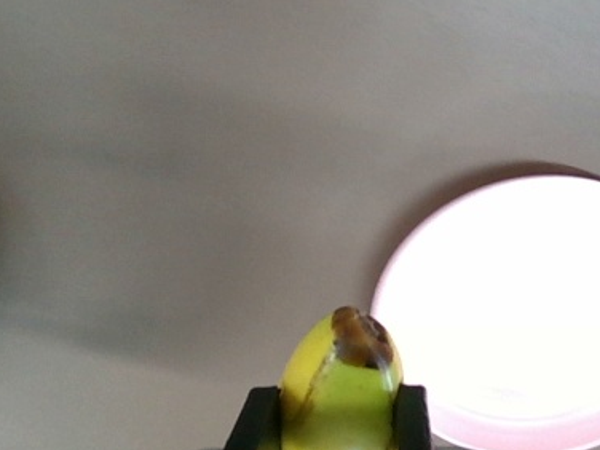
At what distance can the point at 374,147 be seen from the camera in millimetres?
347

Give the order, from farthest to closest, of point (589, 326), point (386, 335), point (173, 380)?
point (173, 380), point (589, 326), point (386, 335)

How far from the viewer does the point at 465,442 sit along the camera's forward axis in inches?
15.68

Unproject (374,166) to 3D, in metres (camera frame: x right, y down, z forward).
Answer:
(0.043, -0.034, 0.352)

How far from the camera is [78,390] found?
0.451 metres

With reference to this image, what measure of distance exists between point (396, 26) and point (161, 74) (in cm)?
13.1

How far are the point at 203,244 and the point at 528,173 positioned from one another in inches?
7.85

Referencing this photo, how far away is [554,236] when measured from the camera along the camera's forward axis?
34.6cm

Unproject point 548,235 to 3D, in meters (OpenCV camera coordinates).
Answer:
(0.145, 0.006, 0.346)

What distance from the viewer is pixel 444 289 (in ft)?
1.213

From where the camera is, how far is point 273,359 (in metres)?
0.418

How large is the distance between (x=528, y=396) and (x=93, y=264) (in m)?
0.291

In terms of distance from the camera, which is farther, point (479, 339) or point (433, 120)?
point (479, 339)

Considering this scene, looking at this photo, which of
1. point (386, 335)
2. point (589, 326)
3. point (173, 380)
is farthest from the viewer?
point (173, 380)

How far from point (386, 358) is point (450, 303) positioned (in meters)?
0.239

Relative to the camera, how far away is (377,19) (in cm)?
31.8

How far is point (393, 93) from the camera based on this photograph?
332 millimetres

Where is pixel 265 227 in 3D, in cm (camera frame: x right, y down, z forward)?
(-2.0, 0.1, 37.8)

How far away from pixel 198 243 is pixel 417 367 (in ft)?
0.516

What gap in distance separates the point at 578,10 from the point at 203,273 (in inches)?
10.48

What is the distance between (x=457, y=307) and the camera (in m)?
0.374

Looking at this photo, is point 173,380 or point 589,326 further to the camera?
point 173,380

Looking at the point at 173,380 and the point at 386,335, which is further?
the point at 173,380
